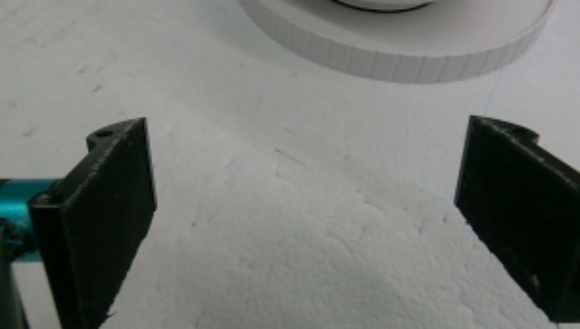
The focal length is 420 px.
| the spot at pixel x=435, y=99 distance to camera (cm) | 18.1 |
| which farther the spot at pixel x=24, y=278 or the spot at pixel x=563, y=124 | spot at pixel x=563, y=124 |
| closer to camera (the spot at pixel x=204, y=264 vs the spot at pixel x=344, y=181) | spot at pixel x=204, y=264 |
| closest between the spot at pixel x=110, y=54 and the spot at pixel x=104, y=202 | spot at pixel x=104, y=202 |
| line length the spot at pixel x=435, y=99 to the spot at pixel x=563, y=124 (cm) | 5.2 |
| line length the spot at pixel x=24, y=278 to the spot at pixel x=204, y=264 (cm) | 5.3 |
